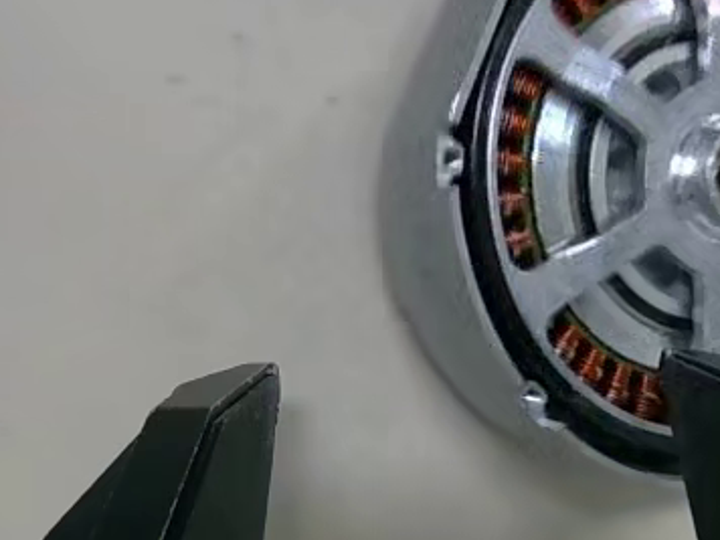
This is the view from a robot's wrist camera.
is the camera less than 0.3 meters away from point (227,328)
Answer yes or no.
Yes.
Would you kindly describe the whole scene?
A silver, round metal part with spokes and a black ring sits on the right side of a plain, light-coloured surface, and coils of copper wire show through its openings. Dark, angular gripper fingers reach in from the bottom left and bottom right, the right one overlapping the metal part. The rest of the surface is mostly empty, with a few faint marks.
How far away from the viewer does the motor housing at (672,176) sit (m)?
0.125 meters.
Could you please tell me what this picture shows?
It shows a round silver electric motor with copper windings on a pale surface, with black gripper fingers at the edge of the view.
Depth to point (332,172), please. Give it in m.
0.133 meters.
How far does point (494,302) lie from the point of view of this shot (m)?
0.119 meters.
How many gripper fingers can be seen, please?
Two gripper fingers.
